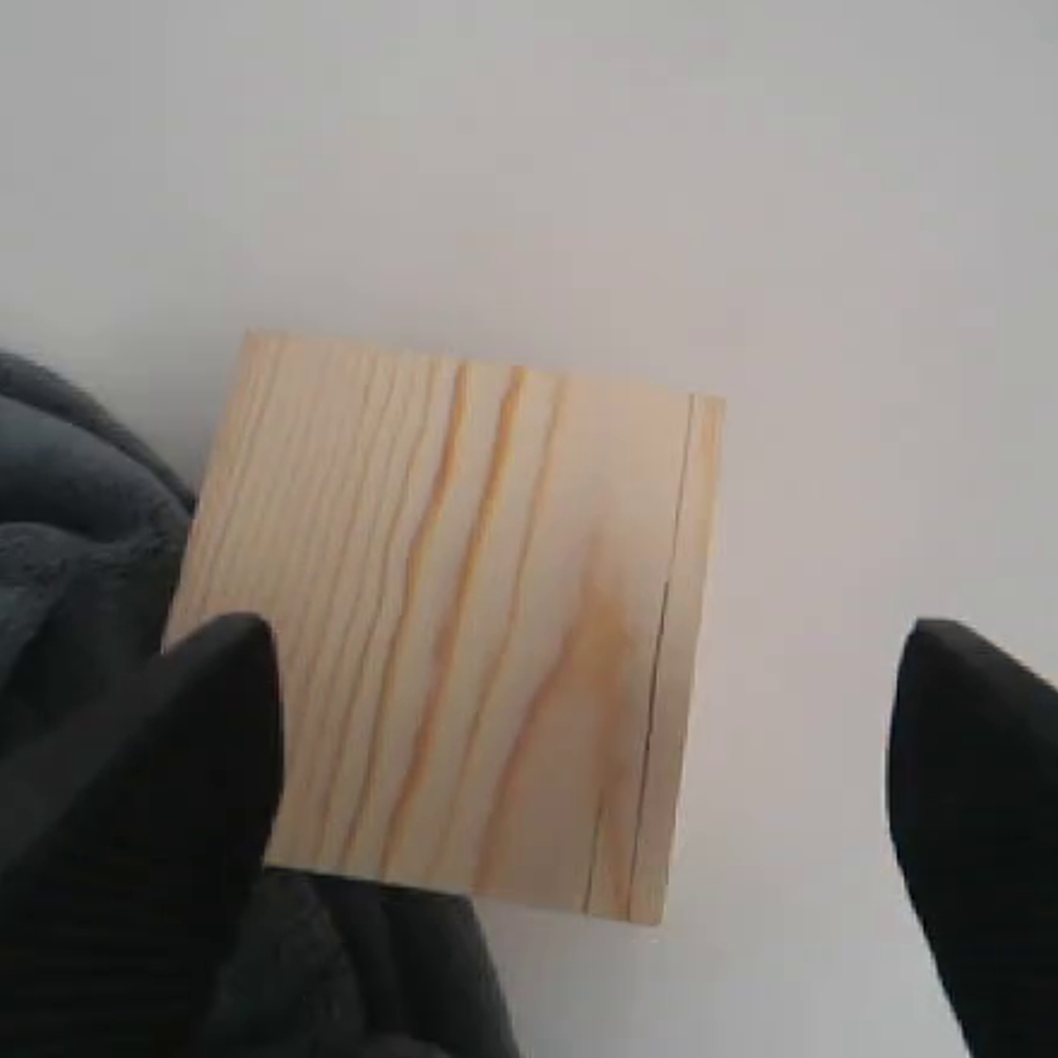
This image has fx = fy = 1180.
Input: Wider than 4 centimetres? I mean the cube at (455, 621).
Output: yes
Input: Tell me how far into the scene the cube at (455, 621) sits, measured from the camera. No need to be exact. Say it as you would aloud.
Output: seventeen centimetres
